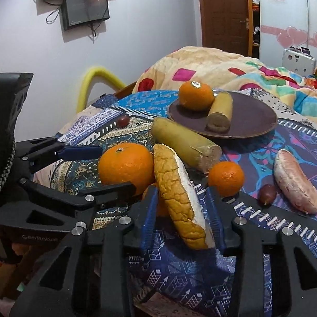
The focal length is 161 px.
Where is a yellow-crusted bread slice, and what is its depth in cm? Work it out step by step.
Pixel: (180, 195)
Opposite edges: (164, 204), (194, 191)
Span in the image = √((194 - 164)² + (204 - 191)²) = 33 px
True span ≈ 2.3 cm
Distance = focal length × true span / span in the image = 161 × 2.3 / 33 = 11.2 cm
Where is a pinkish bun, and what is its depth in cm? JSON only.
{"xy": [297, 185], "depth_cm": 13.3}
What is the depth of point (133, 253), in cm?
6.4
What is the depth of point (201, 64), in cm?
66.5
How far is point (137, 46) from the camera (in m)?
1.37
